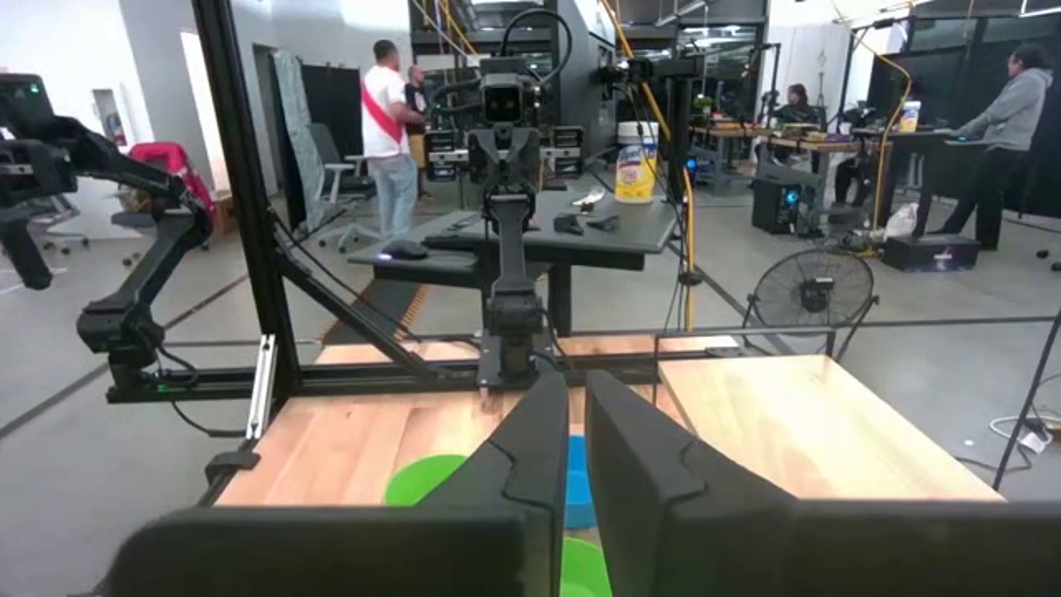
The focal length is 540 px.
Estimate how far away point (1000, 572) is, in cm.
3.6
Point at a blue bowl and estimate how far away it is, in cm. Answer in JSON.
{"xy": [581, 519], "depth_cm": 56.1}
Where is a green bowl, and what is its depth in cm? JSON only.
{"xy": [428, 471], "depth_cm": 60.3}
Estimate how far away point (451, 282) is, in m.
1.25
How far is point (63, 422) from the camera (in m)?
2.32
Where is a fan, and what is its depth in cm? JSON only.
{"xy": [816, 287], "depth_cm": 263.3}
